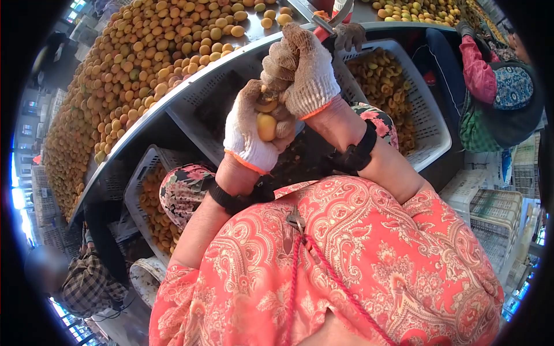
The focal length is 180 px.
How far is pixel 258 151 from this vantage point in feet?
0.724

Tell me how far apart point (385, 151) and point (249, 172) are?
185mm

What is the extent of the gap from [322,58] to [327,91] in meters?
0.039

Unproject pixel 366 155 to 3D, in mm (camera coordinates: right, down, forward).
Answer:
(109, -19, 211)

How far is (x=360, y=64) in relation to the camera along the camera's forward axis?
59.4cm

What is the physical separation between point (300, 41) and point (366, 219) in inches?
8.03

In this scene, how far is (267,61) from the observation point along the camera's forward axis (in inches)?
7.65

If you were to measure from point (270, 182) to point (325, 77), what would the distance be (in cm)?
63.3

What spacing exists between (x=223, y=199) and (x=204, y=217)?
1.72 inches

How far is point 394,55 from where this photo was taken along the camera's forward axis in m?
0.541

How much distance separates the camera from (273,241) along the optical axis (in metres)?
0.167

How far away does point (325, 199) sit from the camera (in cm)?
20.0

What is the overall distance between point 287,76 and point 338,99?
0.222ft

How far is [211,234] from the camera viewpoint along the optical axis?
0.719 feet

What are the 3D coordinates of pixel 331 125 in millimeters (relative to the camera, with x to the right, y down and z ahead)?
(59, -54, 207)

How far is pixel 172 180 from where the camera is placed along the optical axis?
0.345 m

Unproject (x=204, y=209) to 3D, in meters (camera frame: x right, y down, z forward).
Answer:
(-0.112, 0.056, 0.231)

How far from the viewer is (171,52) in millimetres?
424
